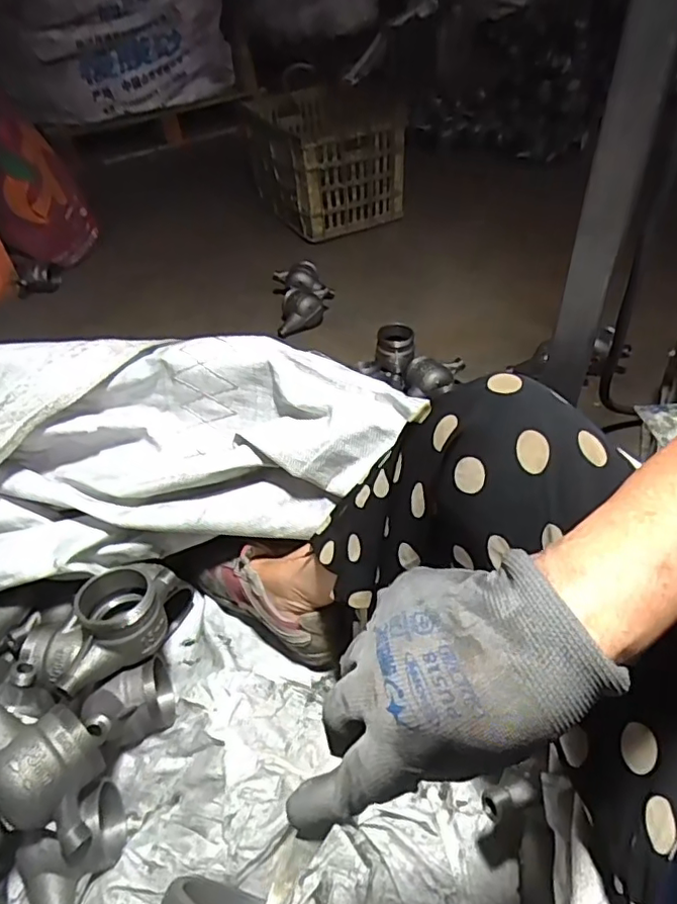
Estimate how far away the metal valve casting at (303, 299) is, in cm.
135.9
